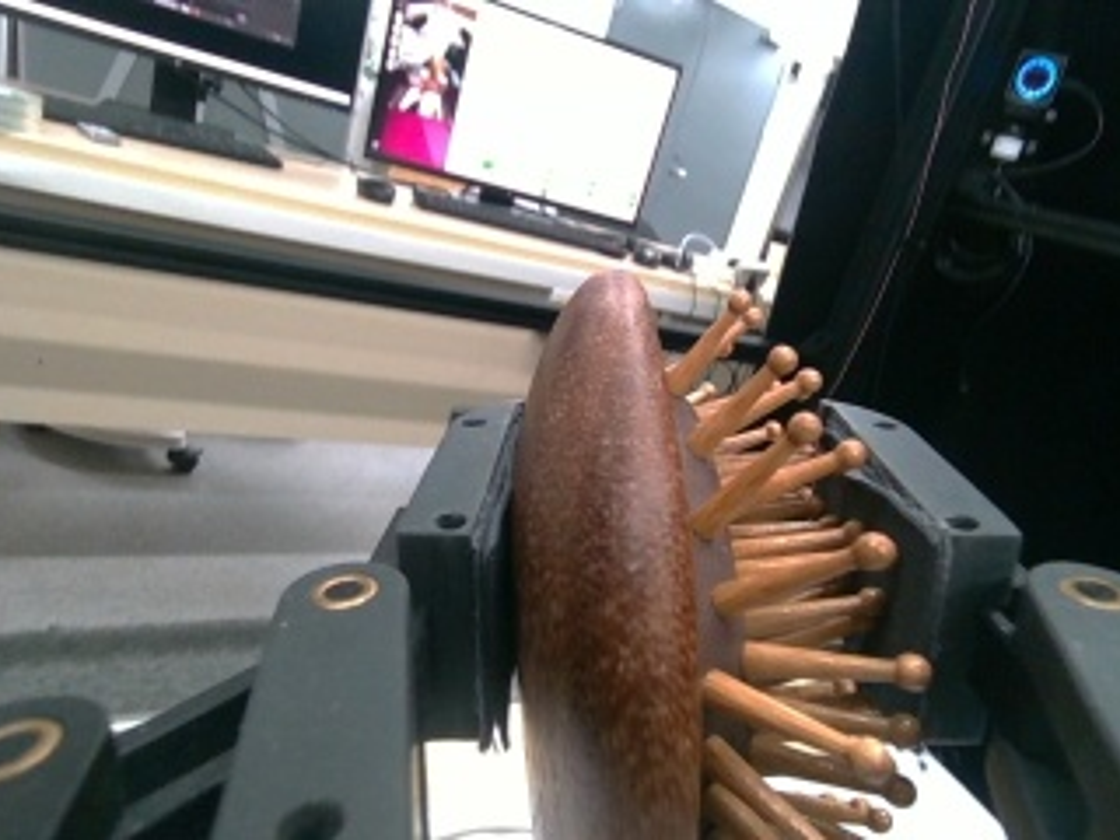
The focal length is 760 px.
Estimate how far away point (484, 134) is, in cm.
155.5
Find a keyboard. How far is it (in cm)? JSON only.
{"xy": [225, 145], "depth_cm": 131.1}
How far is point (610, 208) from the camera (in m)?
1.704
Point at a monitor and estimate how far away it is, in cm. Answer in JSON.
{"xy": [519, 106], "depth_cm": 155.6}
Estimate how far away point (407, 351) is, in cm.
133.8
